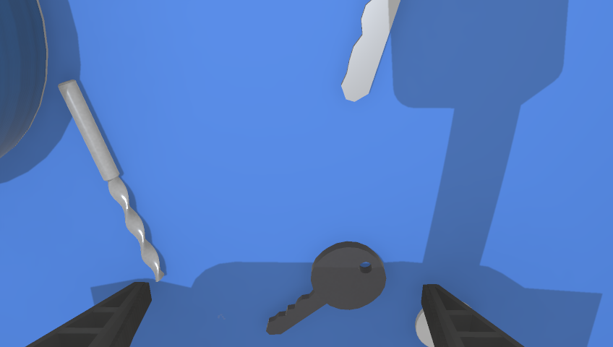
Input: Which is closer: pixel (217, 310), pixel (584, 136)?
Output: Pixel (584, 136)
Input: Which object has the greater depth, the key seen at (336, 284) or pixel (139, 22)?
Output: The key seen at (336, 284)
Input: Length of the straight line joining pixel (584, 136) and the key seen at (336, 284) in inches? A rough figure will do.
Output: 3 inches
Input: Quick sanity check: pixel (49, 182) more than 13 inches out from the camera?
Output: No
